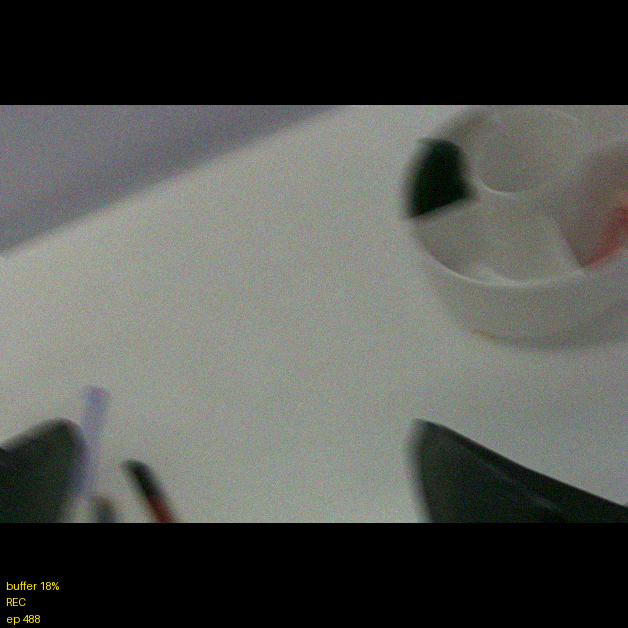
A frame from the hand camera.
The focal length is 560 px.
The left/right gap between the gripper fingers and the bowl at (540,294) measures 164 mm to the right.
